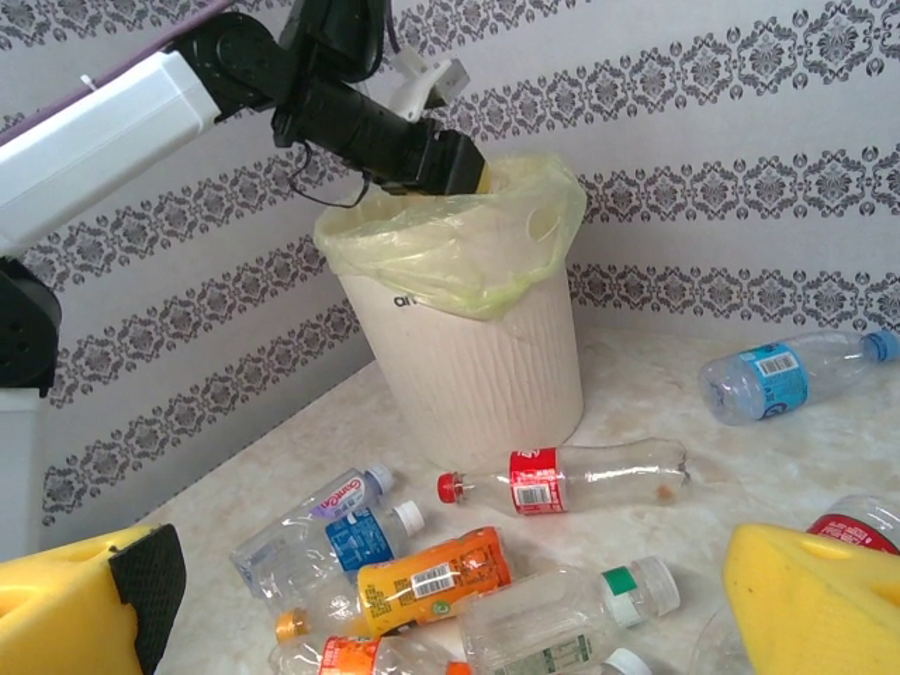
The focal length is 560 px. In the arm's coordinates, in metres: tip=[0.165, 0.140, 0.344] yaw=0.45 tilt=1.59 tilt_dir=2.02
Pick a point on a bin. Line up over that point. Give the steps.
Bin: pixel (478, 352)
Going straight down, the gripper lands: below the image
Error right in the image ≈ -0.016 m
Error up in the image ≈ 0.412 m
Image right, in the arm's axes = (cos(yaw), sin(yaw)) = (cos(0.45), sin(0.45)) = (0.900, 0.435)
Image up, in the arm's axes = (-sin(yaw), cos(yaw)) = (-0.435, 0.900)
Move = error right × image right + error up × image up = -0.016 × (0.900, 0.435) + 0.412 × (-0.435, 0.900) = (-0.194, 0.364) m
Goal = tip + move = (0.165, 0.140) + (-0.194, 0.364) = (-0.029, 0.504) m
Length of the move = √((-0.194)² + 0.364²) = 0.412 m
Lined up before moving (within 0.02 m)? 0.412 ≥ 0.02, so no
